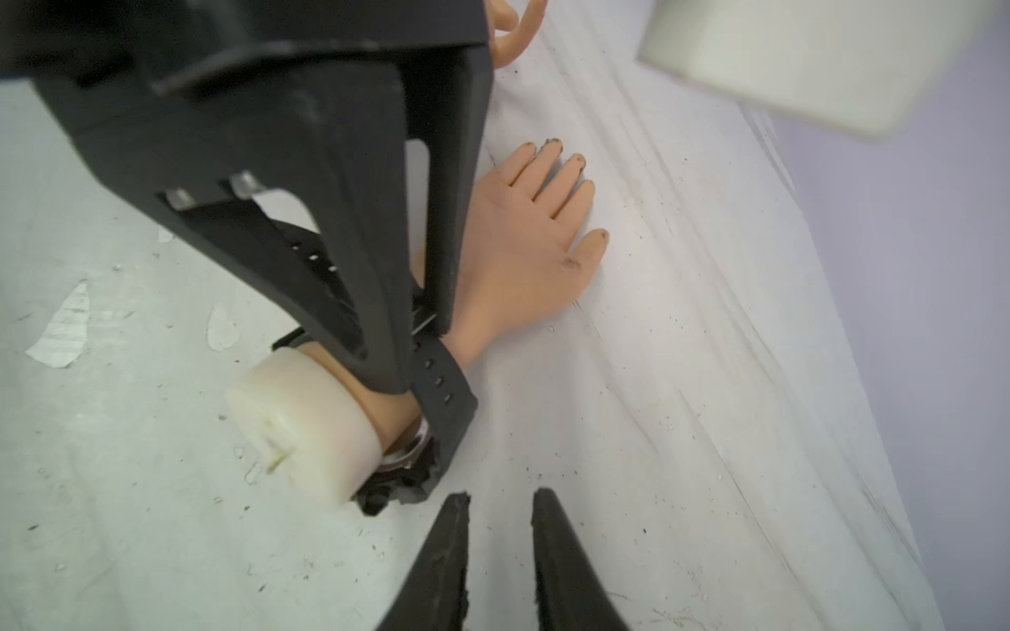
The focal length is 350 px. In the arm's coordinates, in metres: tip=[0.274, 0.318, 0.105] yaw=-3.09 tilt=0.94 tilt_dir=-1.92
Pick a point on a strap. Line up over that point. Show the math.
Strap: pixel (443, 382)
Going straight down, the gripper lands at: (413, 486)
Error right in the picture ~ -0.012 m (measured in the arm's xy plane; from this camera angle, the point appears right of the landing spot)
Error up in the picture ~ 0.034 m
Picture right, in the arm's axes = (cos(yaw), sin(yaw)) = (cos(-3.09), sin(-3.09)) = (-0.999, -0.052)
Picture up, in the arm's axes = (-sin(yaw), cos(yaw)) = (0.052, -0.999)
Move = error right * picture right + error up * picture up = -0.012 * (-0.999, -0.052) + 0.034 * (0.052, -0.999) = (0.014, -0.033) m
New position = tip + move = (0.274, 0.318) + (0.014, -0.033) = (0.288, 0.285) m
Distance to move = sqrt(0.014**2 + (-0.033)**2) = 0.036 m
Lined up to begin with (within 0.02 m)? 0.036 >= 0.02, so no
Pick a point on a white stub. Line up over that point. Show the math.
White stub: pixel (306, 421)
Going straight down, the gripper lands at: (413, 486)
Error right in the picture ~ -0.050 m
Error up in the picture ~ 0.021 m
Picture right, in the arm's axes = (cos(yaw), sin(yaw)) = (cos(-3.09), sin(-3.09)) = (-0.999, -0.052)
Picture up, in the arm's axes = (-sin(yaw), cos(yaw)) = (0.052, -0.999)
Move = error right * picture right + error up * picture up = -0.050 * (-0.999, -0.052) + 0.021 * (0.052, -0.999) = (0.051, -0.018) m
New position = tip + move = (0.274, 0.318) + (0.051, -0.018) = (0.325, 0.300) m
Distance to move = sqrt(0.051**2 + (-0.018)**2) = 0.054 m
Lined up to begin with (within 0.02 m)? 0.054 >= 0.02, so no
